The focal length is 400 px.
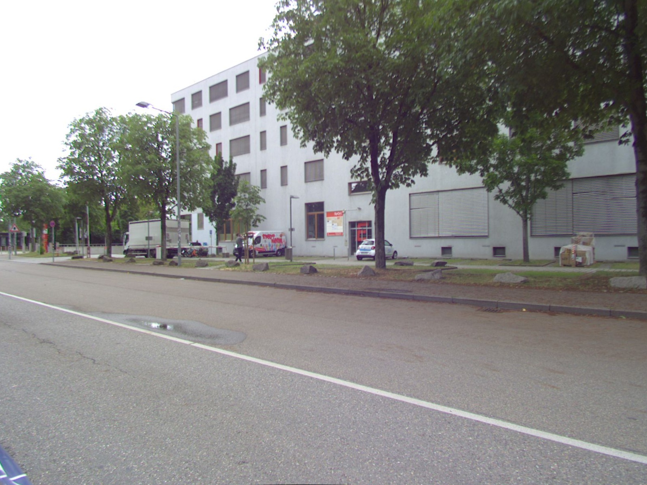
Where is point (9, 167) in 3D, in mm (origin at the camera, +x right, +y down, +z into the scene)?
(-35855, -8325, 44443)

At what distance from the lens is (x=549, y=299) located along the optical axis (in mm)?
9010

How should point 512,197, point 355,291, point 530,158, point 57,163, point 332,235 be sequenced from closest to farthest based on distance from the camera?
point 355,291 < point 530,158 < point 512,197 < point 57,163 < point 332,235

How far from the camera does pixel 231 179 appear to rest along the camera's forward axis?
131 ft

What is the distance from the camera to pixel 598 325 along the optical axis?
7037 millimetres

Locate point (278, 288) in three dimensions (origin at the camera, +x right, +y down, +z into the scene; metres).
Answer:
(-1.51, 1.47, 13.18)

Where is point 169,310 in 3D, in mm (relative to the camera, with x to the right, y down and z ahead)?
(-3563, 1529, 9160)

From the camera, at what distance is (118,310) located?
930cm

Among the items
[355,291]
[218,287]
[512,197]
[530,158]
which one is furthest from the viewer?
[512,197]

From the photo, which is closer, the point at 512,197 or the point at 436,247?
the point at 512,197

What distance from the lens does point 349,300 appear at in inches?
401

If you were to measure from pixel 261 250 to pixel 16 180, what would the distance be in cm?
3068

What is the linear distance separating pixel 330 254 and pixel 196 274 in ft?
63.8

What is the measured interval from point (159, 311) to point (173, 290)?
3.89 m

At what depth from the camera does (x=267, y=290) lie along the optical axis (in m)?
12.6

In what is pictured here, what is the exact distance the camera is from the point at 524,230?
88.2ft

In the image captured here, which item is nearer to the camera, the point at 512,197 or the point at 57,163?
the point at 512,197

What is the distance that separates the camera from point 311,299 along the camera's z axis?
10.6 metres

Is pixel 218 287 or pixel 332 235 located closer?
pixel 218 287

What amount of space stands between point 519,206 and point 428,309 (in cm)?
1790

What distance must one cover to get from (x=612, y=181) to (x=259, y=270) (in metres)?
21.1

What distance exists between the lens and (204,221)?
156ft

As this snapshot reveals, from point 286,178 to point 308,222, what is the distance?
16.0 ft
